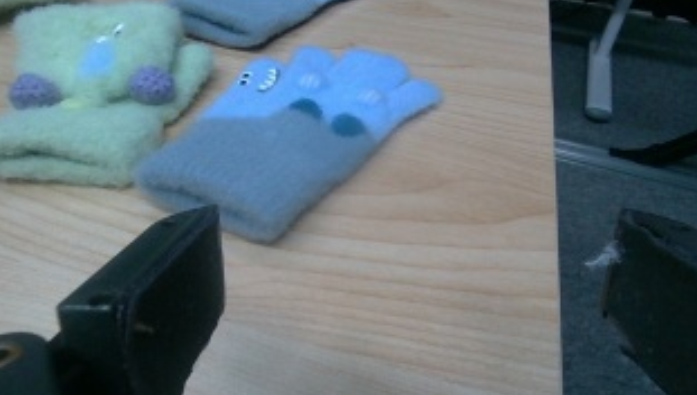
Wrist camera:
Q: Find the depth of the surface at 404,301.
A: I'd estimate 147mm.
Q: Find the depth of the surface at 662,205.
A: I'd estimate 1099mm.
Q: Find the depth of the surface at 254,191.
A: I'd estimate 156mm.
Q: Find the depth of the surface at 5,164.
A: I'd estimate 174mm.
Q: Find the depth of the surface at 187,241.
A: I'd estimate 81mm.
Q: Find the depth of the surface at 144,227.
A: I'd estimate 166mm.
